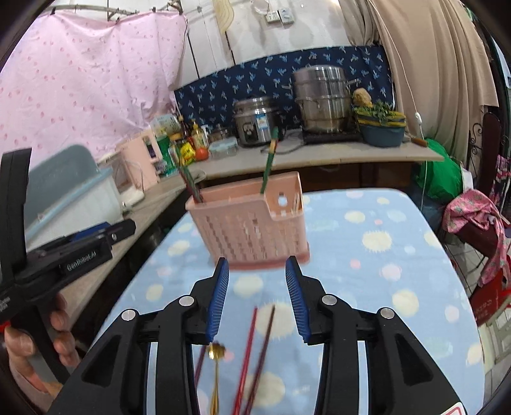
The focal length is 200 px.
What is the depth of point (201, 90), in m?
1.121
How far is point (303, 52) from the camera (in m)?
0.861
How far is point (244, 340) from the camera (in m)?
0.241
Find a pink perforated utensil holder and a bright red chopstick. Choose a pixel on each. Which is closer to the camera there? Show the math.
Pink perforated utensil holder: at (254, 229), depth: about 31.0 cm
Bright red chopstick: at (242, 383), depth: about 18.2 cm
Compare the depths: 18.2 < 31.0
Answer: bright red chopstick
